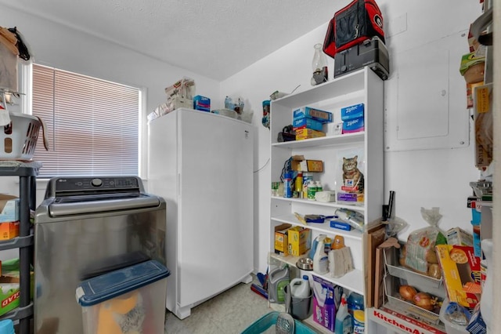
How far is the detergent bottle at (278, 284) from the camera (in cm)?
186.1
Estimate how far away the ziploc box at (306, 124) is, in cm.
173.3
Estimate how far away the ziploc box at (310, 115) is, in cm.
173.7
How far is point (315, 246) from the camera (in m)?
1.757
